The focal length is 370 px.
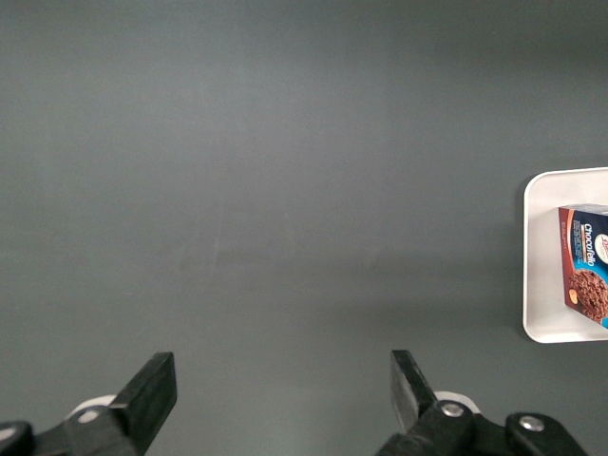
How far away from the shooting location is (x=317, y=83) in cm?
53.4

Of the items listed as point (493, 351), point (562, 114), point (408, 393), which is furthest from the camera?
point (493, 351)

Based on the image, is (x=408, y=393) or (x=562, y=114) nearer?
(x=408, y=393)

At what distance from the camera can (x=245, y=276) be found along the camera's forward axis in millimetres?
588

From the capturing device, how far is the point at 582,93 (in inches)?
20.46

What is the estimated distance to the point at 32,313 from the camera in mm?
616

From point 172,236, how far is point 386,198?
1.110 ft

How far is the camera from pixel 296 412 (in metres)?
0.623

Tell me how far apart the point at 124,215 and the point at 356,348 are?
42.7 cm

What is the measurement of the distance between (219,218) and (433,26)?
0.417 metres

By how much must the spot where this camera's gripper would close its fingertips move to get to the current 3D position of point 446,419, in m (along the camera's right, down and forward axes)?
(0.049, -0.003, -0.066)

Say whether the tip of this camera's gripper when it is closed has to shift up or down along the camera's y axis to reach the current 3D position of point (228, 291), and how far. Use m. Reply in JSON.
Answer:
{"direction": "down", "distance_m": 0.041}

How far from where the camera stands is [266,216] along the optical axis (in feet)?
1.870

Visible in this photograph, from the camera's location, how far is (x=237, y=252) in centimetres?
58.2

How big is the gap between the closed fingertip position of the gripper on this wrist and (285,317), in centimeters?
44.1

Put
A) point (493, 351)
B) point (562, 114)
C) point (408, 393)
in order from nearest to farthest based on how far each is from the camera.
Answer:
1. point (408, 393)
2. point (562, 114)
3. point (493, 351)

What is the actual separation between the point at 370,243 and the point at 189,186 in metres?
0.292

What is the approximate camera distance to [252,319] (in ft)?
1.966

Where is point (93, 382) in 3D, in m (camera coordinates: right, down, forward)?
(-0.367, 0.257, 0.631)

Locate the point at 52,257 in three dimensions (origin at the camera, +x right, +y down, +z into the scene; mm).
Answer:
(-415, 41, 598)

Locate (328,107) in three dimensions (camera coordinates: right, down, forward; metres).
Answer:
(0.032, -0.183, 0.538)

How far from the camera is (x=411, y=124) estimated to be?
0.537 meters

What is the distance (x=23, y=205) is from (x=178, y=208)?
25.3 cm

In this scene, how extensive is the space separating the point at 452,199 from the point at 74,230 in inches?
23.43

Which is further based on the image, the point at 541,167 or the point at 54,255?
the point at 54,255

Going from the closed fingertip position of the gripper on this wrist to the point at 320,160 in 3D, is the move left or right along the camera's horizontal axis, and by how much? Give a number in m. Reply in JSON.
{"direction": "right", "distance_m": 0.033}

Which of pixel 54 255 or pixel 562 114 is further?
pixel 54 255
